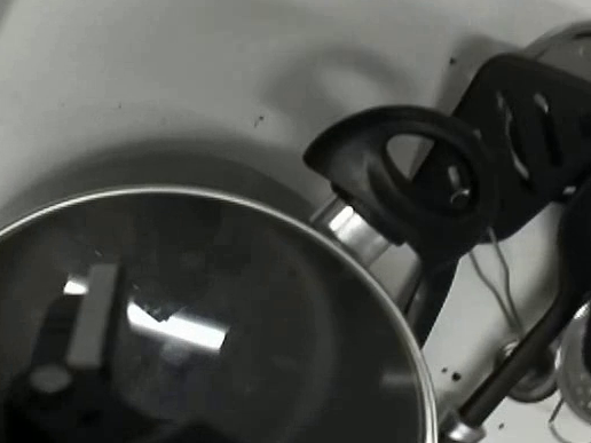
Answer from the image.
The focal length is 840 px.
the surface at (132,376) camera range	46.7cm
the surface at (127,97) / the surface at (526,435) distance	31.3cm
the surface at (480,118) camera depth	42.3cm
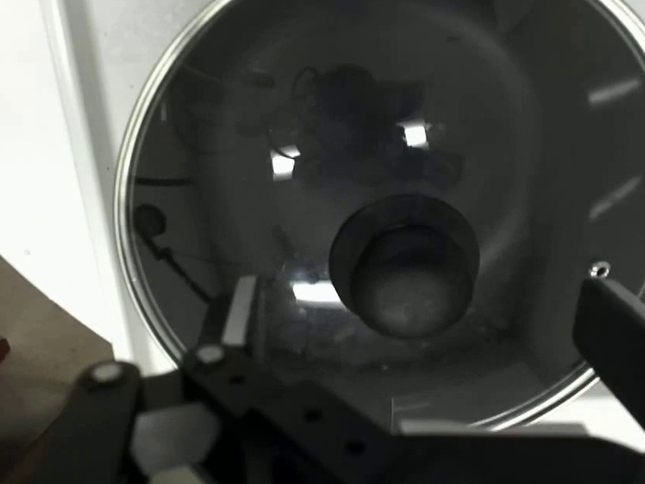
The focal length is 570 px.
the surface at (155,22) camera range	32.0cm
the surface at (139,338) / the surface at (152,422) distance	31.1cm
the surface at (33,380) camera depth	133.4cm
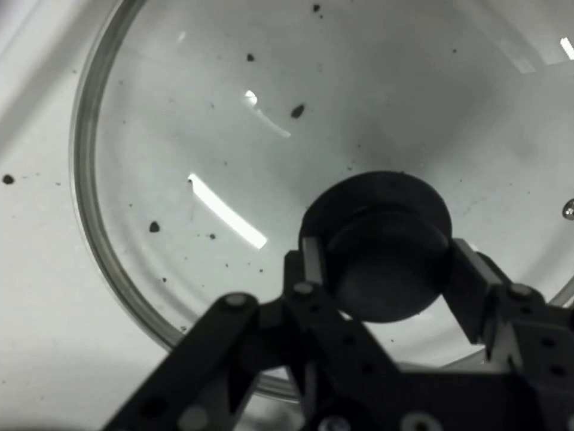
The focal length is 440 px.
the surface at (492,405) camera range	8.5cm
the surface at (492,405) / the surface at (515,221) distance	17.5cm
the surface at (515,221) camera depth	23.5cm
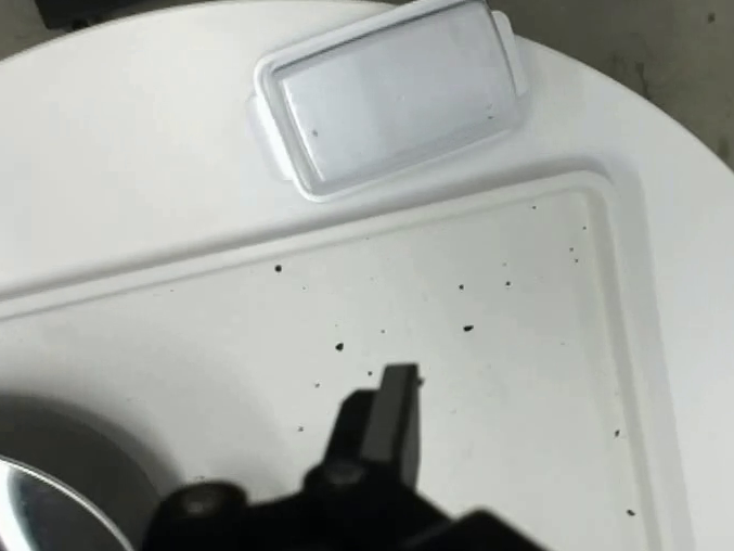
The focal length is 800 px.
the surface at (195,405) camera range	58.2cm
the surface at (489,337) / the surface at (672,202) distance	16.4cm
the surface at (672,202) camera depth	54.3cm
